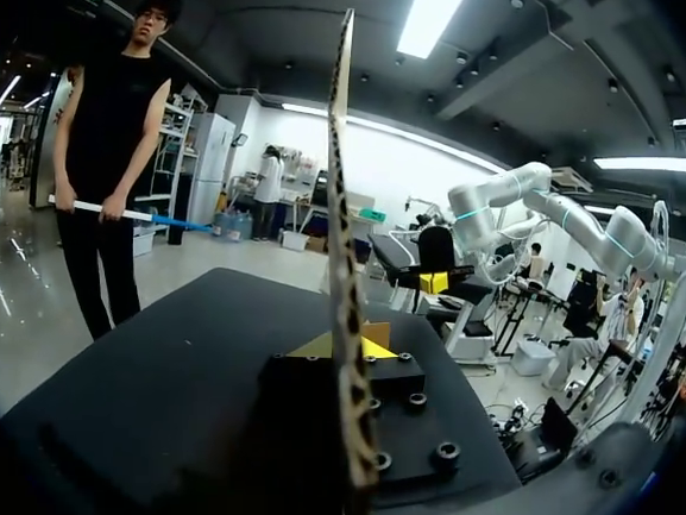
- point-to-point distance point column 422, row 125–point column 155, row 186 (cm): 458
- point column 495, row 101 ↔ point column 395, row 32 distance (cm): 208
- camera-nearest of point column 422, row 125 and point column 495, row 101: point column 495, row 101
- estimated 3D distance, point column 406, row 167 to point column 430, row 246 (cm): 458
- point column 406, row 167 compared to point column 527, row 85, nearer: point column 527, row 85
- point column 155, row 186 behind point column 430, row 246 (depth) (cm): 214
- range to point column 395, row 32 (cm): 209
